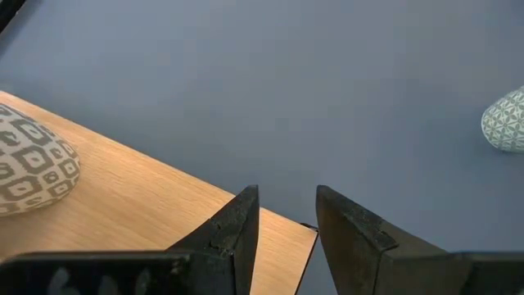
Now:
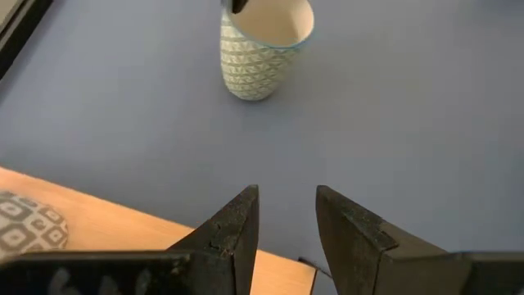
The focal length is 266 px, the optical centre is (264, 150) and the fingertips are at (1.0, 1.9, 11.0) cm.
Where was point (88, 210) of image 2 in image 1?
[100, 149]
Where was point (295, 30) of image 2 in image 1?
out of view
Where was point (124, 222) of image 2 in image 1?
[136, 165]
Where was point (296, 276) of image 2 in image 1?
[298, 237]
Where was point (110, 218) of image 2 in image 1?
[122, 160]
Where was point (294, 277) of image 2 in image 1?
[296, 238]
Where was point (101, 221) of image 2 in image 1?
[113, 162]
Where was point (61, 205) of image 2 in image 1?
[75, 141]
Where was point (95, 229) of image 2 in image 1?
[106, 169]
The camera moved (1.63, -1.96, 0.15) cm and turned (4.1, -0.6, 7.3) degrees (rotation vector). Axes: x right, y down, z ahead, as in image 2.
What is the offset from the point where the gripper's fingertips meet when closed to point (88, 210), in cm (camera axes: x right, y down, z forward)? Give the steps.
In image 1: (100, 149)
Lens distortion: small
With the camera's turn undone = (100, 149) rotated by (-4.1, 0.6, -7.3) degrees = (105, 189)
Disparity in y = 189 - 210 = -21 px
Pixels from centre = 189 - 150 = 39 px
Depth = (focal length * move down - pixels from centre * move ahead) / disparity = (266 * (-1.96) - 39 * 0.15) / (-21) = (-521.36 - 5.85) / (-21) = -527.21 / (-21) = 25.1 cm
Right of the camera: about -16.8 cm
Down from the camera: about 5.7 cm
Offset = (right, down, depth) - fingertips = (-16.8, 5.7, 25.1) - (1.0, 1.9, 11.0) = (-17.8, 3.8, 14.1) cm
Between the fingers? no
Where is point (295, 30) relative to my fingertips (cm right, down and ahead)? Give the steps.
In image 1: out of view, so can't triangulate
Depth: about 24.6 cm
Right of the camera = (x - centre x) * depth / focal length = (295 - 264) * 24.6 / 266 = 2.9 cm
Down from the camera = (y - centre y) * depth / focal length = (30 - 150) * 24.6 / 266 = -11.1 cm
Offset = (right, down, depth) - fingertips = (2.9, -11.1, 24.6) - (1.0, 1.9, 11.0) = (1.9, -13.0, 13.6) cm
Between the fingers? no
